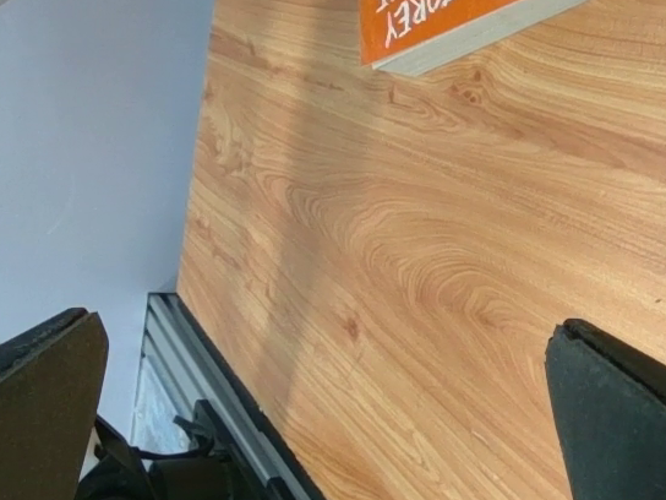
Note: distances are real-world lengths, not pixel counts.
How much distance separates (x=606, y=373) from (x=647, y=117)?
20.6 centimetres

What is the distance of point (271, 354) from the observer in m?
0.597

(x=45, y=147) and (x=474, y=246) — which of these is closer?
(x=474, y=246)

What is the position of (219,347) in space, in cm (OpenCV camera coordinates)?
(-10.0, 8.6, 69.5)

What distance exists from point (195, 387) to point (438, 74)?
44.5cm

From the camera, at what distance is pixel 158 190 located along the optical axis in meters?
0.842

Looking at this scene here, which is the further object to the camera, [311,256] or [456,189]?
[311,256]

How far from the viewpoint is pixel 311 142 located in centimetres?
54.4

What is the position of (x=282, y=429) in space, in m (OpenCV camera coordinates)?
(-0.037, 0.130, 0.576)

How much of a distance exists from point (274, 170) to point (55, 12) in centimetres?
30.2

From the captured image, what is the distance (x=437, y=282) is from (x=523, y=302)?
0.065m

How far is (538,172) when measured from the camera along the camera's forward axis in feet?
1.138

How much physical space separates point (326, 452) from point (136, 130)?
43.3 cm

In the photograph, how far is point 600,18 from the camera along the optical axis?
31.5 centimetres

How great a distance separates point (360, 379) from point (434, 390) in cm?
7.7

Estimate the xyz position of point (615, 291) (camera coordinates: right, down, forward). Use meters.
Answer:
(0.109, 0.016, 0.307)

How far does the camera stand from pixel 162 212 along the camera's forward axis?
85.5 cm

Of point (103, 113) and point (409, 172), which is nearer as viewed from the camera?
point (409, 172)

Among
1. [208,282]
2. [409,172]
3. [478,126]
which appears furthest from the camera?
[208,282]

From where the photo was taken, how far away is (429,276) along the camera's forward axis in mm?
418

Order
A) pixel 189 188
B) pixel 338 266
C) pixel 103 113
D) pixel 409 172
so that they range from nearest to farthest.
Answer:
pixel 409 172 < pixel 338 266 < pixel 103 113 < pixel 189 188

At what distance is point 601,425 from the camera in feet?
0.390

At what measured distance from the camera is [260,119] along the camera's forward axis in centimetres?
62.6
